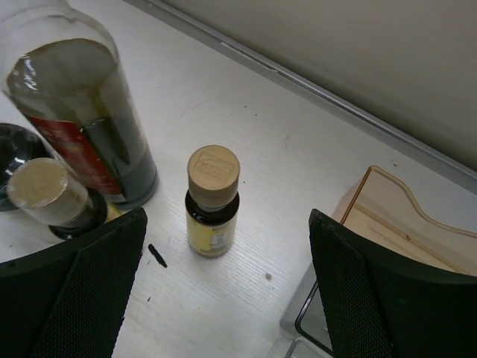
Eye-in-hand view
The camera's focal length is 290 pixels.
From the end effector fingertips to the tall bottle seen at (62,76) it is 10.9 centimeters.
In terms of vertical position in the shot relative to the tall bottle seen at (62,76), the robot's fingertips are further down.
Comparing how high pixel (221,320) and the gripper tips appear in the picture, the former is lower.
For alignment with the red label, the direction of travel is left.
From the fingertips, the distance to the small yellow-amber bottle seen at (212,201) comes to 1.6 centimeters.
